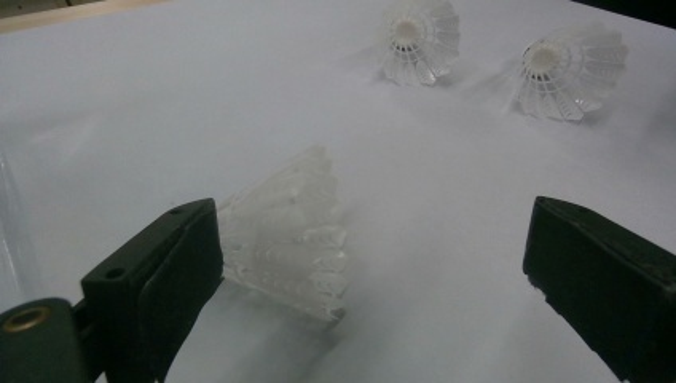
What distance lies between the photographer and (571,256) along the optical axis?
7.0 centimetres

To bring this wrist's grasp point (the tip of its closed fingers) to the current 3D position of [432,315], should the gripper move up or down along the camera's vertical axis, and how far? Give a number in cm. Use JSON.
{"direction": "down", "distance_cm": 4.4}

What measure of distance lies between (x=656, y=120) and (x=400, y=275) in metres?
0.241

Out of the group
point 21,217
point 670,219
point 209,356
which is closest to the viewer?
point 209,356

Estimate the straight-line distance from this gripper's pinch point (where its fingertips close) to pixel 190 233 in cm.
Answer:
5.6

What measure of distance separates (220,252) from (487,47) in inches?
12.33

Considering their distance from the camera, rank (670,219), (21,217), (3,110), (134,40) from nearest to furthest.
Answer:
(21,217), (670,219), (3,110), (134,40)

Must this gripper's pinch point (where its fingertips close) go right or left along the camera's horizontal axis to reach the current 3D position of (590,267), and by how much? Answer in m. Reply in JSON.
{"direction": "right", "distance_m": 0.039}

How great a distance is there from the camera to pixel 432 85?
263mm

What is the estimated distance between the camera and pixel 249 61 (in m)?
0.270

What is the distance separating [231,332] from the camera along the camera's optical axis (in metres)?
0.133

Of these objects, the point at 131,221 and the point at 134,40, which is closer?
the point at 131,221

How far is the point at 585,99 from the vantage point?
0.238m

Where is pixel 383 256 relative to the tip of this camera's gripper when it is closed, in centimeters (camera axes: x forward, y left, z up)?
(4.7, -1.1, -2.2)

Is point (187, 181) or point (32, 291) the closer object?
point (32, 291)

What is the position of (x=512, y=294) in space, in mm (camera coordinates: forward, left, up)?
(152, -77, -45)

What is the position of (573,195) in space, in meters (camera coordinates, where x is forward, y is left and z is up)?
(0.195, -0.133, -0.002)

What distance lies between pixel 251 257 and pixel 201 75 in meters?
0.189

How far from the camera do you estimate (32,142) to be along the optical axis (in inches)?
7.66

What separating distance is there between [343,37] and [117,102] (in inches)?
7.46

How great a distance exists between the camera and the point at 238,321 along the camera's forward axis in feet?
0.447

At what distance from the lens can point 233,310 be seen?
139 millimetres

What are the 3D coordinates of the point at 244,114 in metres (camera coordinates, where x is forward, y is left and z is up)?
(0.225, 0.061, 0.050)

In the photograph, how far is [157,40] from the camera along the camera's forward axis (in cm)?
28.2

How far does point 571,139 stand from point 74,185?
0.977ft

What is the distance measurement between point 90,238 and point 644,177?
12.00 inches

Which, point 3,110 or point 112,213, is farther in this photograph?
point 3,110
